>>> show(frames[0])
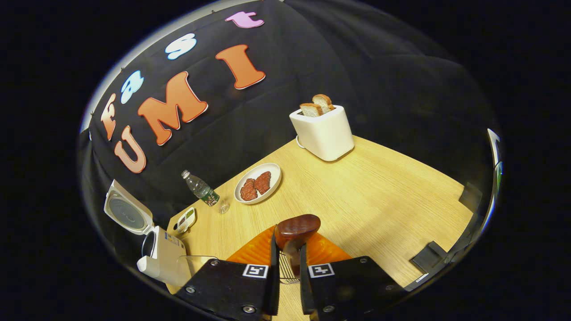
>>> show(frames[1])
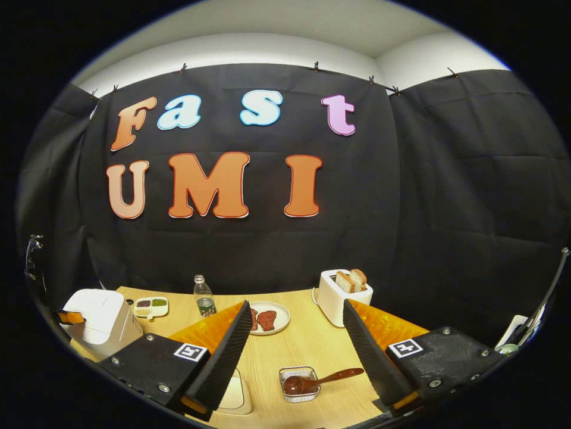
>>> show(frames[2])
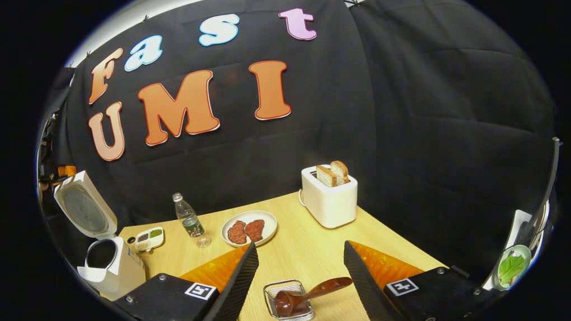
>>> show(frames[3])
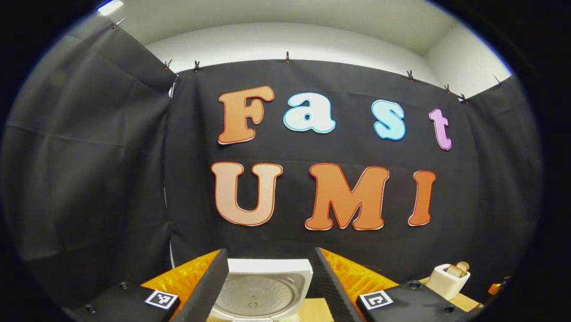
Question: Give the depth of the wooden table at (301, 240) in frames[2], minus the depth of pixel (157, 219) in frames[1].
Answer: -10.3 in

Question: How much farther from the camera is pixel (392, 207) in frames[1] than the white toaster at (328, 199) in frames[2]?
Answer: 19.2 in

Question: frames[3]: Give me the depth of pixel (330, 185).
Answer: ~29.8 in

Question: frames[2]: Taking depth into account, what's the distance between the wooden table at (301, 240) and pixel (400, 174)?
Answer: ~26.6 in

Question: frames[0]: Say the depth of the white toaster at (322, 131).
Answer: ~14.9 in

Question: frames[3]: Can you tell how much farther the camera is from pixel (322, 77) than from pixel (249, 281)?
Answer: ~24.4 in

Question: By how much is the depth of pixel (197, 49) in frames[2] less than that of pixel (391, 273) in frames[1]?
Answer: 14.7 in

